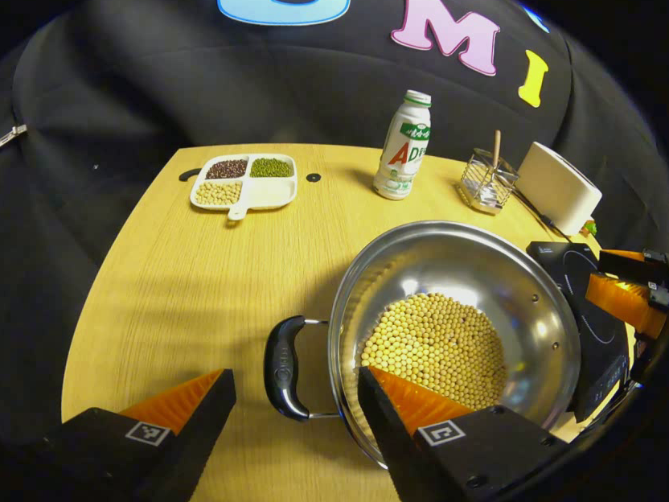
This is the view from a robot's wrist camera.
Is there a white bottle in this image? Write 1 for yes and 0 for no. 1
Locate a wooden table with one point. (181, 285)
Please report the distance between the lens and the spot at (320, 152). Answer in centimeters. 50.7 centimetres
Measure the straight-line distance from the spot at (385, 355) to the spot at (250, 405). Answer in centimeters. 13.1 centimetres
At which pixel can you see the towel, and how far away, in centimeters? not visible
